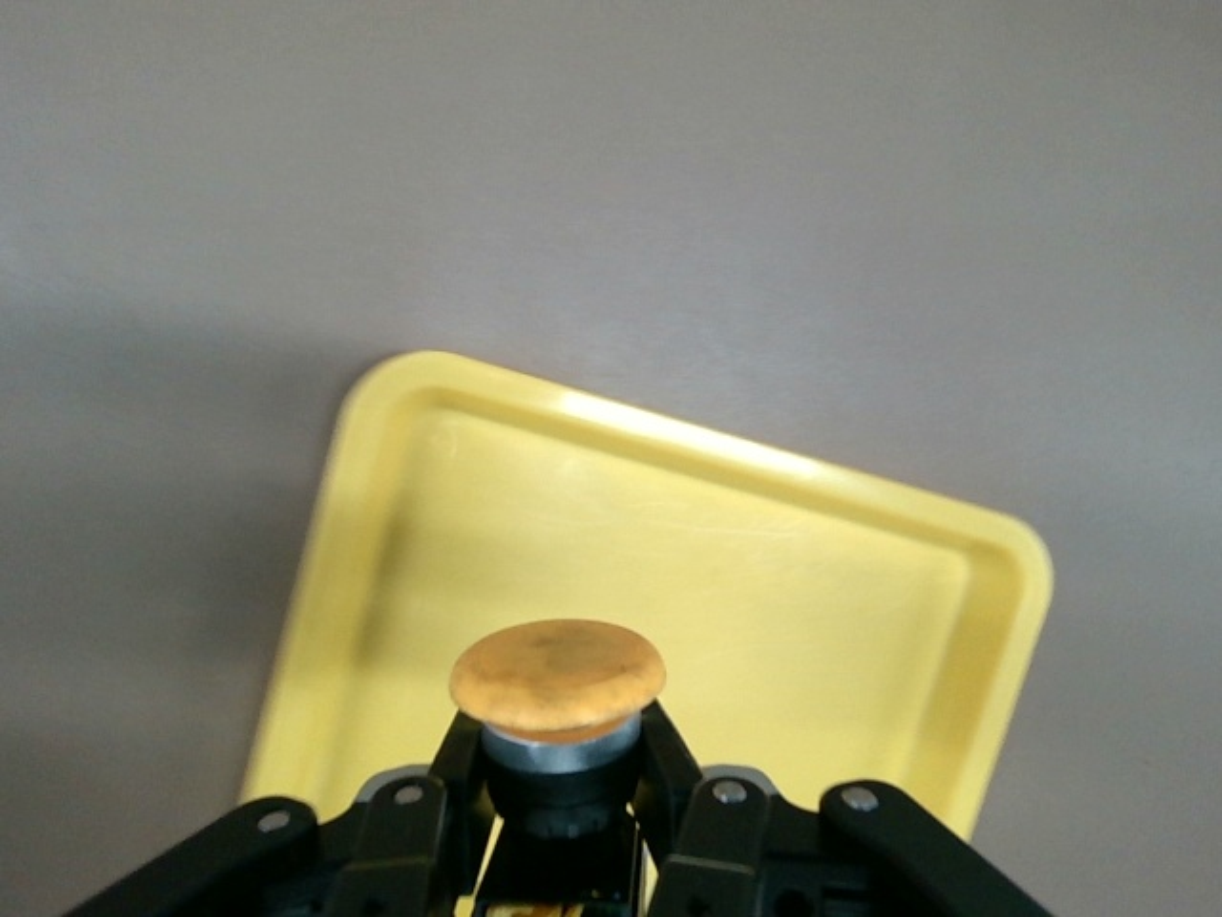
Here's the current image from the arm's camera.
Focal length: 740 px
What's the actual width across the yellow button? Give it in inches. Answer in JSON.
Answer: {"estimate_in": 1.5}
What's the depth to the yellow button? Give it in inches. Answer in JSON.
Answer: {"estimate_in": 4.8}
